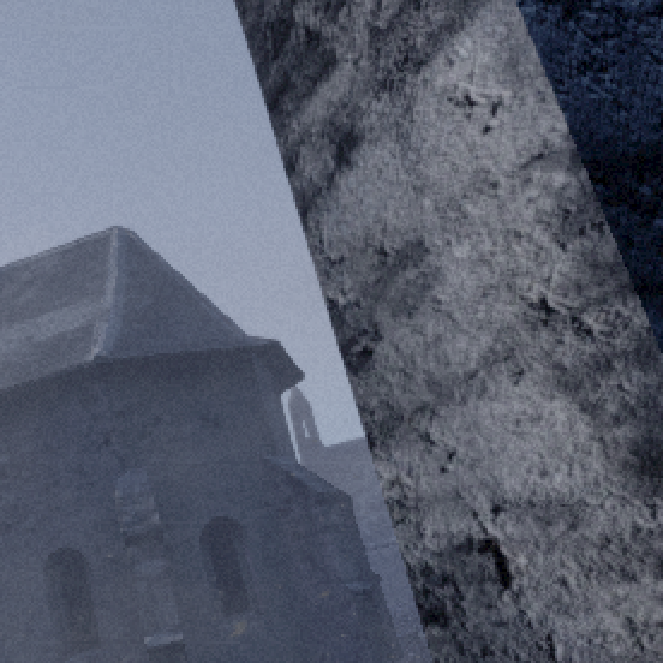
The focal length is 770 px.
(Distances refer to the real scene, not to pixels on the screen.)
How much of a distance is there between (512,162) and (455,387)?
0.35 meters

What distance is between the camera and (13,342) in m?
15.4

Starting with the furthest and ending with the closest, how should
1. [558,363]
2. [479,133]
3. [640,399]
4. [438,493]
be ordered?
[438,493] → [479,133] → [558,363] → [640,399]

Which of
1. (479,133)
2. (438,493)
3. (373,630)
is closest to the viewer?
(479,133)

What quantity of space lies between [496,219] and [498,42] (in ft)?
0.81

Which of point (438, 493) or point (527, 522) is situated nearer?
point (527, 522)

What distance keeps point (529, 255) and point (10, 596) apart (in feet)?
47.3

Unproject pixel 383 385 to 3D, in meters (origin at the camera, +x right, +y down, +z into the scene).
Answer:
(0.08, 0.11, 1.45)

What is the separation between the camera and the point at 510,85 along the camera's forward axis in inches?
46.6

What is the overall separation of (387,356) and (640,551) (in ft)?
1.74

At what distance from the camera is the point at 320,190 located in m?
1.58

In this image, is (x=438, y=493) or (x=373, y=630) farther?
(x=373, y=630)

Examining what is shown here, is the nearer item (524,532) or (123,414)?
(524,532)

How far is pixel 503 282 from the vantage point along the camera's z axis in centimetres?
121

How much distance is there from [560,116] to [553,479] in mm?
493

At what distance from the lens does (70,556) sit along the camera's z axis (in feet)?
44.1

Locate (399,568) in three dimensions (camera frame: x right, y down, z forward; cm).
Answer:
(313, 1182, 3837)

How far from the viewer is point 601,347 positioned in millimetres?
1089

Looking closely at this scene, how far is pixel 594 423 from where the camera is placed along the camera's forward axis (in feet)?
3.62

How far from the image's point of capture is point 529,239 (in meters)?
1.17

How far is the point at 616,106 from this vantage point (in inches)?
46.6

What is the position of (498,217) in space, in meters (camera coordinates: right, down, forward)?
(0.23, -0.16, 1.21)

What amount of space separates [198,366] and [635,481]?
1457 centimetres
